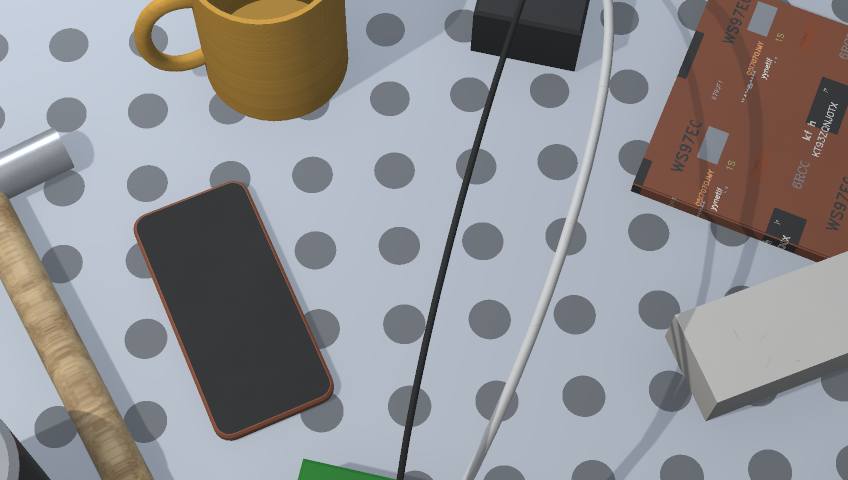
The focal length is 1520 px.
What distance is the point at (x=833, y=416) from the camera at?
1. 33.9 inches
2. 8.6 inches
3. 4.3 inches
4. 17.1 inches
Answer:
1. 33.9 inches
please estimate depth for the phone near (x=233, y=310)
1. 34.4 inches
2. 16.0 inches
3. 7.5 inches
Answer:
1. 34.4 inches
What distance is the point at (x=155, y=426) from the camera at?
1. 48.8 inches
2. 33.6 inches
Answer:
2. 33.6 inches
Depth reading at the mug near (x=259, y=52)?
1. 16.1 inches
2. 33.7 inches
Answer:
2. 33.7 inches
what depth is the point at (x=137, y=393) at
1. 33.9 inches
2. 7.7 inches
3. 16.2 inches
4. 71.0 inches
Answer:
1. 33.9 inches
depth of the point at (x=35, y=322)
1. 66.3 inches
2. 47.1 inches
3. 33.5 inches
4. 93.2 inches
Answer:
3. 33.5 inches
